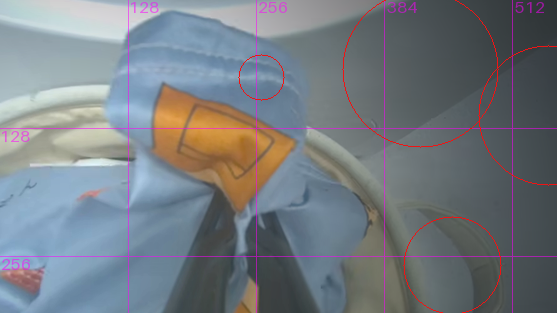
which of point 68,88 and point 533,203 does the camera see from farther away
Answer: Point 533,203.
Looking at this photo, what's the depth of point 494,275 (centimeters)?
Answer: 26.2 cm.
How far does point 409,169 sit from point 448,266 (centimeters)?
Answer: 14.9 cm.
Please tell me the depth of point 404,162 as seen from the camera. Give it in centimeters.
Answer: 51.4 cm.
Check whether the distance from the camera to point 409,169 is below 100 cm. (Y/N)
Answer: Y.
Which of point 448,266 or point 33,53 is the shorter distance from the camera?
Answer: Point 33,53.
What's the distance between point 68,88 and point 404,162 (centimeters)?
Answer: 46.8 cm.
